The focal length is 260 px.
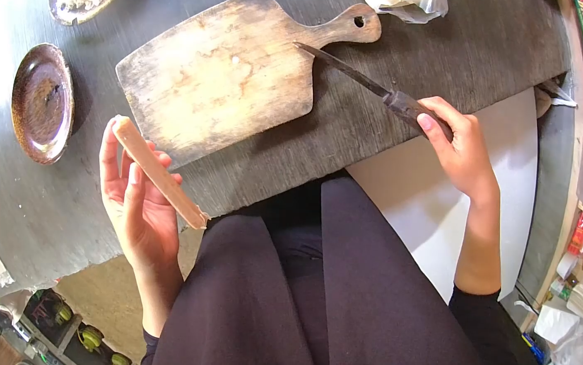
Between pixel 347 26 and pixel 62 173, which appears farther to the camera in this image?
pixel 62 173

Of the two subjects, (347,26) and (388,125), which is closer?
(347,26)

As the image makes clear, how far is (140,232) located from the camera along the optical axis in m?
0.180

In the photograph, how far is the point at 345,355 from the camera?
14.1 cm

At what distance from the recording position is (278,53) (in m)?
0.257

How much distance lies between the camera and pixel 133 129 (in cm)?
15.4

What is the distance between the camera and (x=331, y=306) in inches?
7.12

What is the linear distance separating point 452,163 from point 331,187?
0.500 ft

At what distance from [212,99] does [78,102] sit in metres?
0.222

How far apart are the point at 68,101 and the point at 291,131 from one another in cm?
32.4

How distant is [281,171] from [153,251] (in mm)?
184

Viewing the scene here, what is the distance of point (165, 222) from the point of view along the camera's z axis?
8.80 inches

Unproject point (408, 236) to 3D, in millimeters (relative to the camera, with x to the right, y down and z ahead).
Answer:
(251, 116, 501)

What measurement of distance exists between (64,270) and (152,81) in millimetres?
525

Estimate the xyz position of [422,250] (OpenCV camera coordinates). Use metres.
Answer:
(0.291, 0.152, 0.504)

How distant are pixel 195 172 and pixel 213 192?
0.036 meters

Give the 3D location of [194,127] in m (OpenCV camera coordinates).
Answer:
(-0.115, -0.065, 0.284)

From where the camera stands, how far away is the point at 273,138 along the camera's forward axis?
1.010 feet

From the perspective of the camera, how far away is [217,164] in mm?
320

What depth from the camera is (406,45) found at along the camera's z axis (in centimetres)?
26.6
